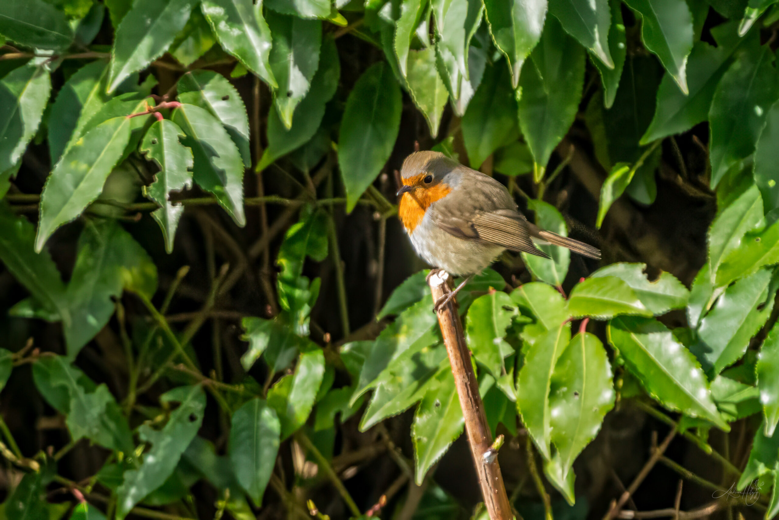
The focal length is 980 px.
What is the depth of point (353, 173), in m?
0.656
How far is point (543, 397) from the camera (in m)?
0.610
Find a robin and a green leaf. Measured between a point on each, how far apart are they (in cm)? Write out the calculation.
Robin: pixel (466, 218), depth: about 56.2 cm
Green leaf: pixel (576, 405), depth: about 61.0 cm
Gap in the image plane: about 13.5 cm
Depth gap = 61.0 - 56.2 = 4.8 cm
Straight-line distance = sqrt(gap in the image plane^2 + depth gap^2) = sqrt(13.5^2 + 4.8^2) = 14.3 cm
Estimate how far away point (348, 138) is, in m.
0.660
